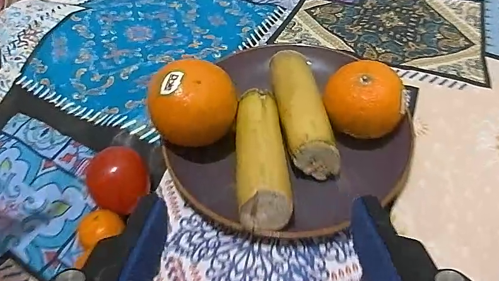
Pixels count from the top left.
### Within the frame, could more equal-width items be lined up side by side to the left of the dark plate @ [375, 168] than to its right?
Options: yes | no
yes

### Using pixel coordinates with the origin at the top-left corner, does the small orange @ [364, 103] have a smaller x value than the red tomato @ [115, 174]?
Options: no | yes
no

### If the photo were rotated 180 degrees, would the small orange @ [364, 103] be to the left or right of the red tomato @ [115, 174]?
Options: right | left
left

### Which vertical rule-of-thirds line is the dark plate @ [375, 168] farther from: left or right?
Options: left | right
left

